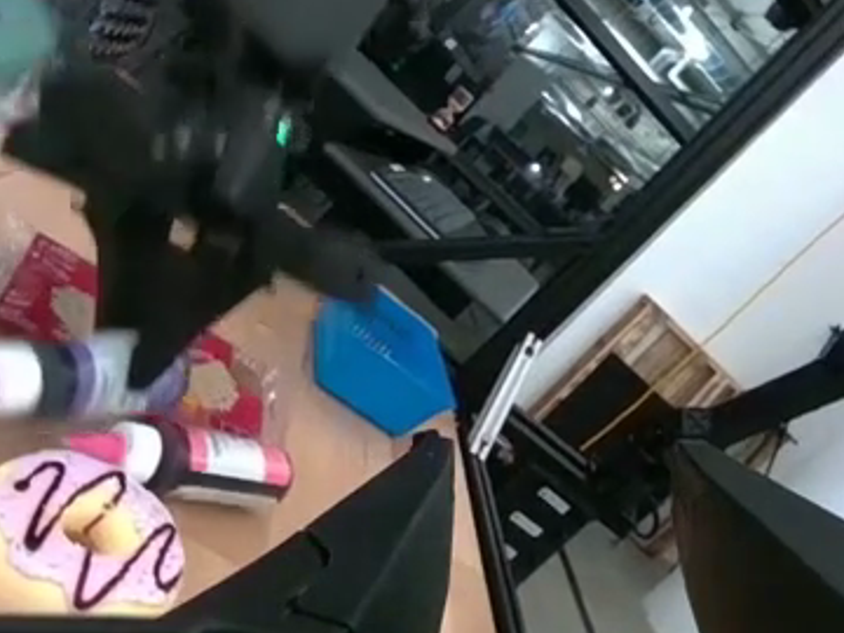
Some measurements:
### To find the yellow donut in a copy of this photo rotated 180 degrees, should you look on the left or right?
right

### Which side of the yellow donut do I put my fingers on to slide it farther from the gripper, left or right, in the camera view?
right

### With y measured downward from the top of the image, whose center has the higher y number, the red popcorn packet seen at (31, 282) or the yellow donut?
the yellow donut

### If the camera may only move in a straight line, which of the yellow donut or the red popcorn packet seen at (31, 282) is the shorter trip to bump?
the yellow donut

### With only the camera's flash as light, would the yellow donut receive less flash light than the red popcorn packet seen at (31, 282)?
no

